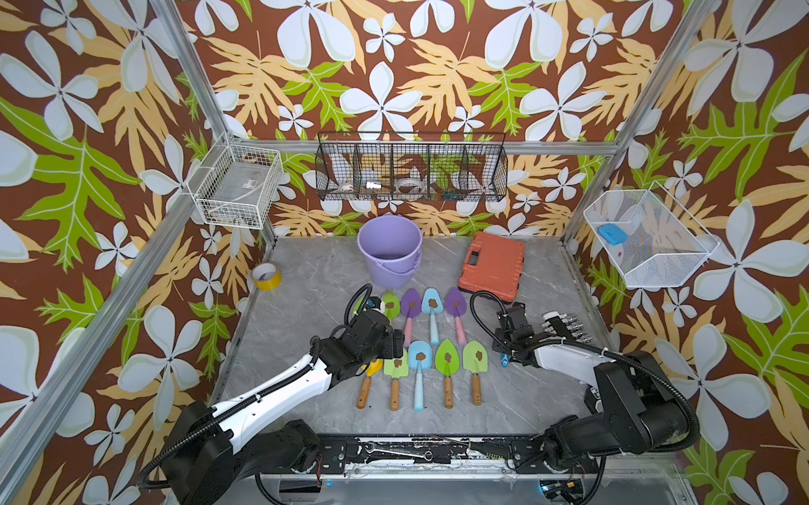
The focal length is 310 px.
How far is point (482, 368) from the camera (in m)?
0.898
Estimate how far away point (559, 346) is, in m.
0.610
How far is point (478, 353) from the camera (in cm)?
92.7
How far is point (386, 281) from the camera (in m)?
1.085
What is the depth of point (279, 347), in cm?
94.5
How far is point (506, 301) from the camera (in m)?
1.006
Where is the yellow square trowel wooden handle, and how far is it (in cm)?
(376, 366), 90.3 cm
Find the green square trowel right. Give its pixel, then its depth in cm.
(475, 358), 91.4 cm
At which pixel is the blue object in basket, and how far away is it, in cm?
(612, 233), 87.4 cm
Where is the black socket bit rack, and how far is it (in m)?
(566, 325), 0.970 m
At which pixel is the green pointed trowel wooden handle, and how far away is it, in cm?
(447, 359), 91.4 cm
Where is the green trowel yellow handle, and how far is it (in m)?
(392, 311), 1.017 m
